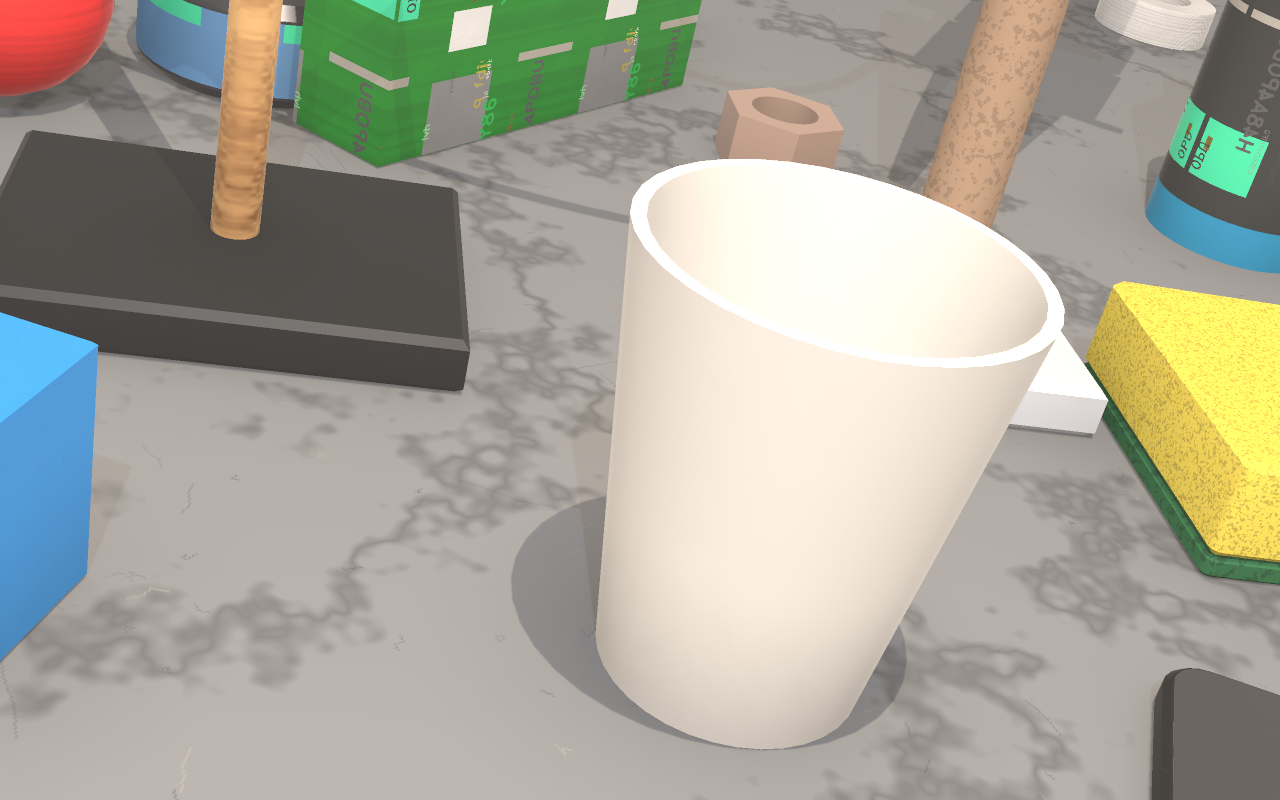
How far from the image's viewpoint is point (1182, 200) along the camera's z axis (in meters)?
0.606

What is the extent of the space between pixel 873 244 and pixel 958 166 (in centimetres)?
11.6

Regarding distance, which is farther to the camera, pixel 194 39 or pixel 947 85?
pixel 947 85

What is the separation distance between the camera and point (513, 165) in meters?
0.545

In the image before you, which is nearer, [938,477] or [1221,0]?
[938,477]

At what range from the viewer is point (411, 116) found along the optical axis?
1.712ft

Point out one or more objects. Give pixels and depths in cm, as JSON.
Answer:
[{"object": "cup", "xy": [796, 435], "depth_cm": 27.6}]

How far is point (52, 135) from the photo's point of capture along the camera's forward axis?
458mm

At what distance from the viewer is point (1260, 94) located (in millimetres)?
576

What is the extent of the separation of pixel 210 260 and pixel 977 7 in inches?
21.15

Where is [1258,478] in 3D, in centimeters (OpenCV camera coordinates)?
(14.8, 1.9, 39.8)

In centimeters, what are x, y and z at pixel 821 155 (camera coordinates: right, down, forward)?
(6.3, -8.6, 58.0)

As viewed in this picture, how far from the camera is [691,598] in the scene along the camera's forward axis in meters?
0.304

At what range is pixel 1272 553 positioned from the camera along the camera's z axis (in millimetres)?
410

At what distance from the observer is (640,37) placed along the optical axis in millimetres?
607

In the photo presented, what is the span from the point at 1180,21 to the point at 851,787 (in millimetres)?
635

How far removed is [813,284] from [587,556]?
0.079m

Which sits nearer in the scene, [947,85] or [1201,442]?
[1201,442]
